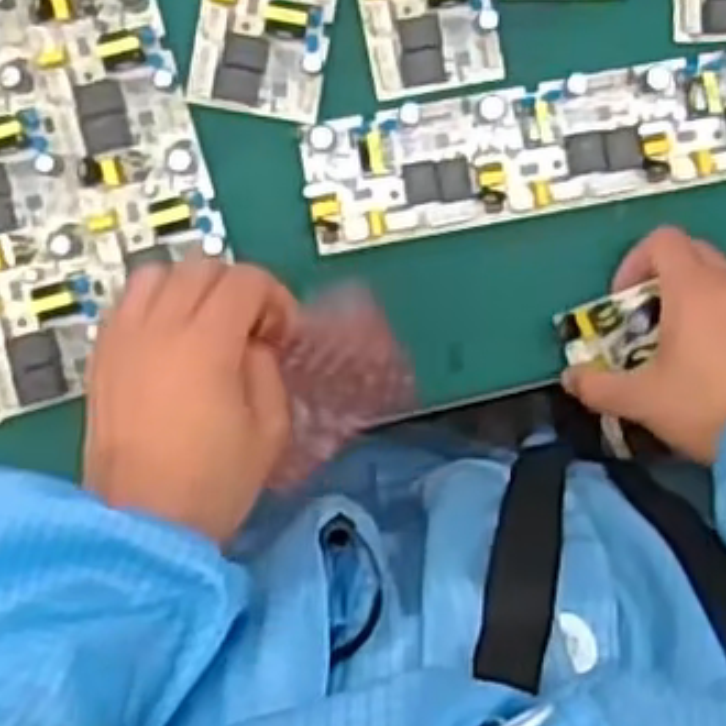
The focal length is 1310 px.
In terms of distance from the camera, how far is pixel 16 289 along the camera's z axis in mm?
631

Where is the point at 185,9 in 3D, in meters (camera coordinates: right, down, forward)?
(-0.085, -0.169, 0.624)

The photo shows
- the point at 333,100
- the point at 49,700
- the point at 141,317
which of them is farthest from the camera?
the point at 333,100

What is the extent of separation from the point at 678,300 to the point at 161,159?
0.25 metres

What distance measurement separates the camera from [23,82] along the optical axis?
624mm

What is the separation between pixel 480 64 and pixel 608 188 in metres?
0.09

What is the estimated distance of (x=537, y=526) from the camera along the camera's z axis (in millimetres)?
493

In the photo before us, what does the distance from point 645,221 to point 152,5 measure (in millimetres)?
260

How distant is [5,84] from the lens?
0.62 metres

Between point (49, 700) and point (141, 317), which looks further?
point (141, 317)

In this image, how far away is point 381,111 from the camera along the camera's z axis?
619 millimetres

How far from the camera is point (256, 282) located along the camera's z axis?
0.54 m

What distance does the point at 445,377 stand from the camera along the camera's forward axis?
638mm

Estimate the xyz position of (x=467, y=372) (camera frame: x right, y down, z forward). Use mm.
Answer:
(51, 5, 637)

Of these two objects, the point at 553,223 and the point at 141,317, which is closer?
the point at 141,317

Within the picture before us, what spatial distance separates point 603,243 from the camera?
63.4 cm

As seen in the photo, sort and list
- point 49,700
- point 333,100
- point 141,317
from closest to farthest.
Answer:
1. point 49,700
2. point 141,317
3. point 333,100

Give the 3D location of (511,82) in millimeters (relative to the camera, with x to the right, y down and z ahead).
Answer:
(71, -135, 620)

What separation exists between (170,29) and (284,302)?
0.16 metres

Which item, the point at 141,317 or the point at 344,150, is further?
the point at 344,150

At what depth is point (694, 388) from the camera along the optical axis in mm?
552

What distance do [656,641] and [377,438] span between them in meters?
0.28

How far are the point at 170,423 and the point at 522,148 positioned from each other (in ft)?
0.74
